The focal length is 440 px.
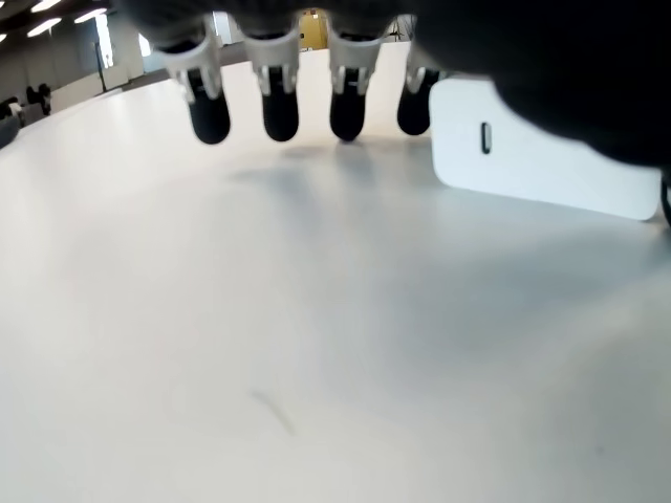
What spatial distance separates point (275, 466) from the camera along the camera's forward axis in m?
0.05

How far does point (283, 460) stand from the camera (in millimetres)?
52

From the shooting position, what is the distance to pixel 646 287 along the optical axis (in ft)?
0.22

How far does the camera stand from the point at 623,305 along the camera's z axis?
6.5 centimetres
